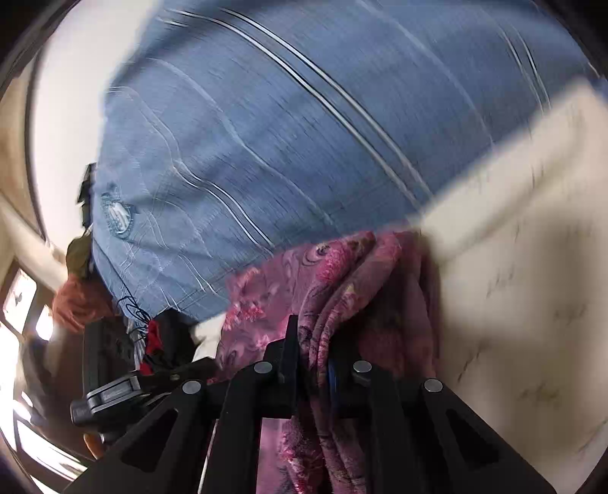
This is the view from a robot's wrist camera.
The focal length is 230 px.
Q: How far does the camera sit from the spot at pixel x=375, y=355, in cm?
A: 10.1
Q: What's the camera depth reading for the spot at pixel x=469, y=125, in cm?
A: 11.7
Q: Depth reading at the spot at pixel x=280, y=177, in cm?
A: 18.5
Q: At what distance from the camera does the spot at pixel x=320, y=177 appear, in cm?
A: 17.6
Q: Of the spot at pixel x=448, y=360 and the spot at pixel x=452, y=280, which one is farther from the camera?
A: spot at pixel x=452, y=280
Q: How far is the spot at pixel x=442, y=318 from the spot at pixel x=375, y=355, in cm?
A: 6.0
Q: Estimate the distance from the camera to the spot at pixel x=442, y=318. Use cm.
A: 12.7
